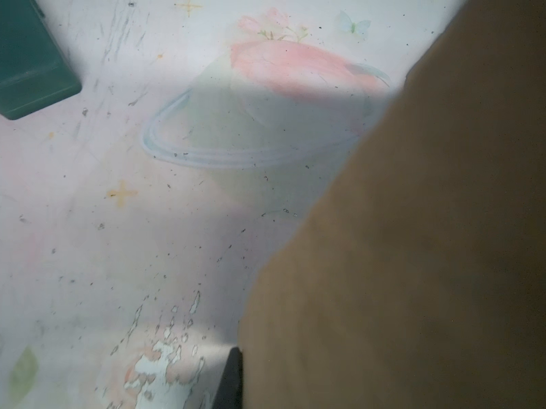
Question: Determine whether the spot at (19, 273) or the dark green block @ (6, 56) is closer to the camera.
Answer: the spot at (19, 273)

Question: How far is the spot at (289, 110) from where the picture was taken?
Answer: 252 mm

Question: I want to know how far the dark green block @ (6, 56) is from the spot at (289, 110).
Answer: 247 mm

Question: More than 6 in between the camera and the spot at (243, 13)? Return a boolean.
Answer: true

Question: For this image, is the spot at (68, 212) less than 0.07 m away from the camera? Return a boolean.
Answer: false

